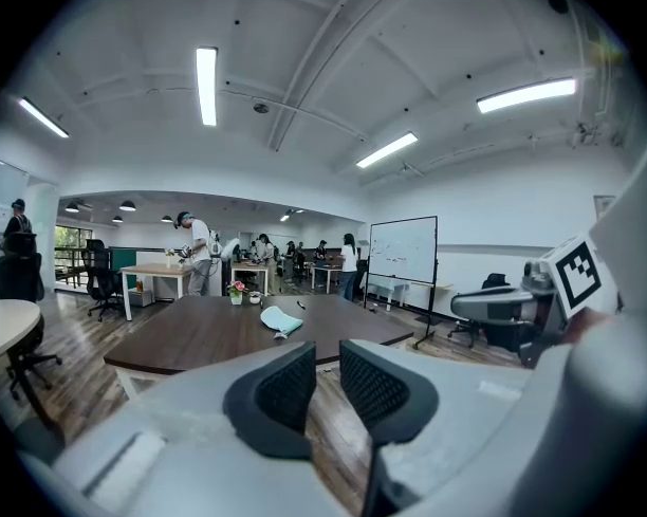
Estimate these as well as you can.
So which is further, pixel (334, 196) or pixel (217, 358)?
Pixel (334, 196).
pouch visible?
Yes.
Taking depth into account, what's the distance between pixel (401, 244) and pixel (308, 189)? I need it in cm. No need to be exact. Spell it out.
Two hundred thirty-seven centimetres.
